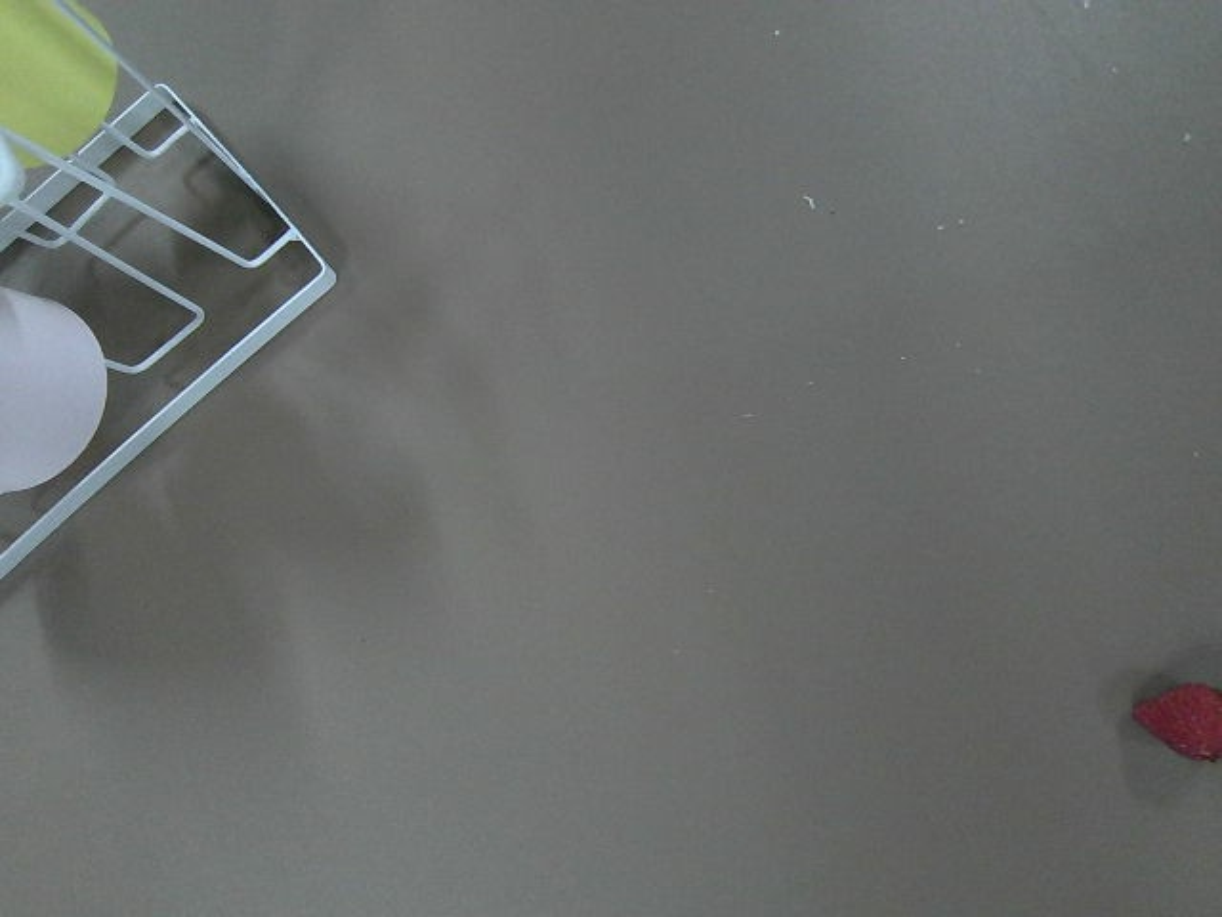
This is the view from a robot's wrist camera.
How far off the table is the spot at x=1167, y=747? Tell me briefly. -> Its height is 0.0 cm.
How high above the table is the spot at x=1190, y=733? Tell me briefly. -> Its height is 2.1 cm.
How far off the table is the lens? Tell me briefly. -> The camera is at 40.1 cm.
